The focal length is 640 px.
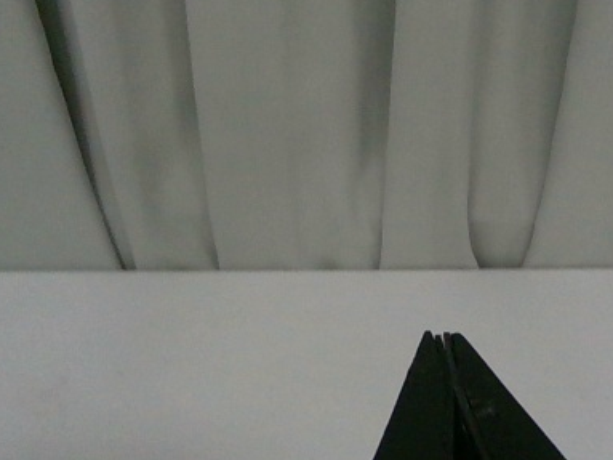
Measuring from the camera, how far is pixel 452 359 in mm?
88

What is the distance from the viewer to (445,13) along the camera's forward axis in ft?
1.334

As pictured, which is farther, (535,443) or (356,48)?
(356,48)

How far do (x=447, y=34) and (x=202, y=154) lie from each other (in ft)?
0.711

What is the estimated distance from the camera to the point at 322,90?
463mm

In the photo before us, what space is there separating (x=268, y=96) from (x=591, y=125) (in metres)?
0.237

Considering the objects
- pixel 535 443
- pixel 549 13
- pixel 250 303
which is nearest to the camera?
pixel 535 443

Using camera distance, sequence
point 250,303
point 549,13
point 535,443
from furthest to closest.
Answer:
point 250,303
point 549,13
point 535,443

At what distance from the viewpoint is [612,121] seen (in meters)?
0.440

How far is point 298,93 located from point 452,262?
20.4 cm

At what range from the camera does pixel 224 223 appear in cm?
55.1

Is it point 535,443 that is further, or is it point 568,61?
point 568,61

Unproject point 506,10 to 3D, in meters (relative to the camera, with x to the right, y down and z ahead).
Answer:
(0.137, -0.150, 0.418)

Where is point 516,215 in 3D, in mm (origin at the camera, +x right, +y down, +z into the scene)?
(177, -12, 523)

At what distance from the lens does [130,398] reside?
45.2 cm

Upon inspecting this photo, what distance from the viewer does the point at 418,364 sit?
89 millimetres

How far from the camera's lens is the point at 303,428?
41.4cm

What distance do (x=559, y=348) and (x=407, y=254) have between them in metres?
0.153

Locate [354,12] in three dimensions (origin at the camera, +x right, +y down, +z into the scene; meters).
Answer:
(0.033, -0.149, 0.429)

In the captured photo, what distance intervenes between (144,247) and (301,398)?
0.218 m

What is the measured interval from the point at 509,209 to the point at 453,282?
0.077 meters

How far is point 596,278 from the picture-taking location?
51.2 centimetres
